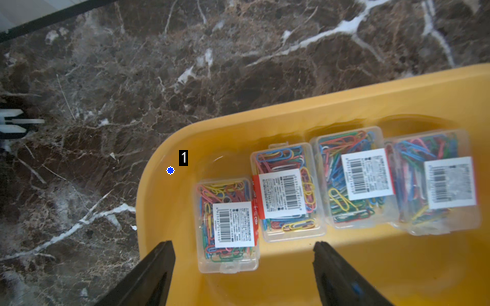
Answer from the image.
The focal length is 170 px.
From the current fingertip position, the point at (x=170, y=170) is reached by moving 0.05 meters to the left, 0.02 meters up and 0.04 meters forward.
